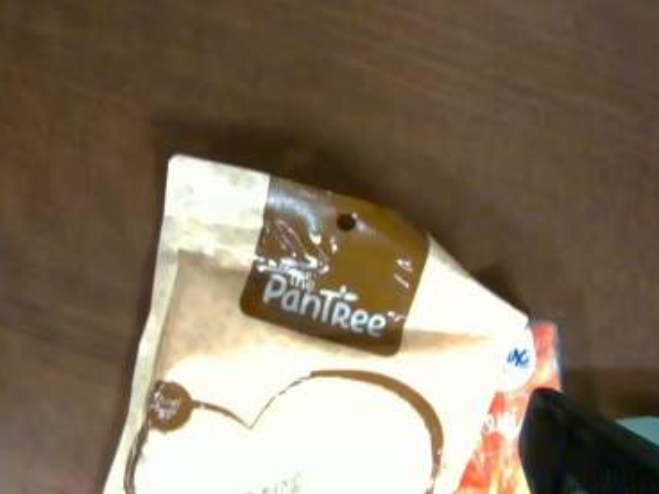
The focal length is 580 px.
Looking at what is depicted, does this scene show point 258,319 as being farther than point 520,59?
No

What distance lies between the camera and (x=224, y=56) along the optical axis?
0.27 metres

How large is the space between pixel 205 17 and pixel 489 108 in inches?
5.54

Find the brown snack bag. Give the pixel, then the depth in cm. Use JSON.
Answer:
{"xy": [290, 380], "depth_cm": 25.2}

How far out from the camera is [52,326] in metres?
0.26

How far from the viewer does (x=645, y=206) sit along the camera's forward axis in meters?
0.29

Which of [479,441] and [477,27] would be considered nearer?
[479,441]

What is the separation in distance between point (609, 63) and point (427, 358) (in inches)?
6.52

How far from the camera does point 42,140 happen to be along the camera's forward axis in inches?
10.08

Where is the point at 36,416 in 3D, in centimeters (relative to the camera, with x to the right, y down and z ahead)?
(-13.7, 8.0, 25.8)

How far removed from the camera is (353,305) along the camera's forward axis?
0.828 ft

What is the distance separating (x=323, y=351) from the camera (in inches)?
9.83

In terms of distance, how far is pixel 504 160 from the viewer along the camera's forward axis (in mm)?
285

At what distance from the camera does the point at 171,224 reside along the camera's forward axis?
0.26 meters

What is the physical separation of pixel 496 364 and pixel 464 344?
0.052 feet

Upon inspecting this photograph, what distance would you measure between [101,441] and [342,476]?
4.39 inches

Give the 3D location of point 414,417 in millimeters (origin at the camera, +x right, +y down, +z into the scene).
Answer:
(34, 71, 255)
